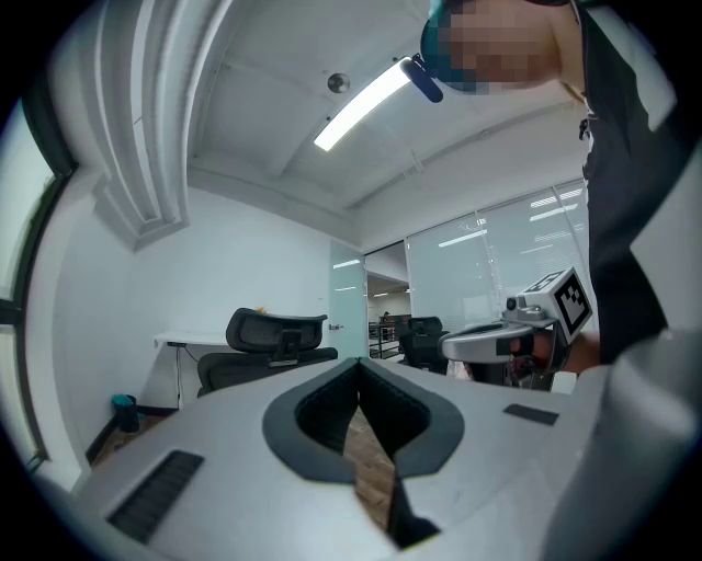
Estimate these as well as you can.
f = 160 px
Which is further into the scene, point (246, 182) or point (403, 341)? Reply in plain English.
Of point (246, 182) and point (403, 341), the one farther from the camera is point (246, 182).
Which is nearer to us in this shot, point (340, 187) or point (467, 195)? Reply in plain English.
When point (340, 187) and point (467, 195) are compared by distance to the camera, the closer is point (467, 195).
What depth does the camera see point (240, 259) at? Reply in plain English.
Point (240, 259) sits 5.8ft from the camera.
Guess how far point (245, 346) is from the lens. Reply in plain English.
The range from the camera to point (245, 346) is 1.5ft.
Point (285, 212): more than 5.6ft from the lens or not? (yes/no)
Yes
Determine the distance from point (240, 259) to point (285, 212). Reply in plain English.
A string stretched from point (240, 259) to point (285, 212) would measure 3.6ft.
